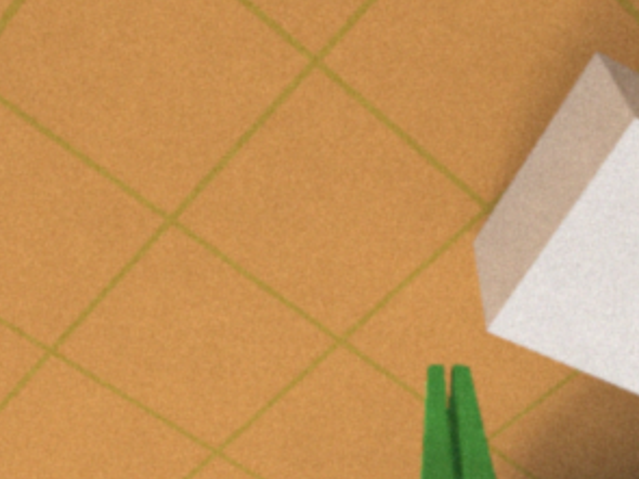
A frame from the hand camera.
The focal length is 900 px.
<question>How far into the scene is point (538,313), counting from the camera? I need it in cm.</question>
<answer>14.2cm</answer>
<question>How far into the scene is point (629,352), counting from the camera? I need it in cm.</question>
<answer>14.5cm</answer>
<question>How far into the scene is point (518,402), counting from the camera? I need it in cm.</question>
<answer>18.8cm</answer>
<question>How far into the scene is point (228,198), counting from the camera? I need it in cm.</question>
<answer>16.7cm</answer>
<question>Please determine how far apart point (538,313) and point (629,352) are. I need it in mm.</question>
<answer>18mm</answer>
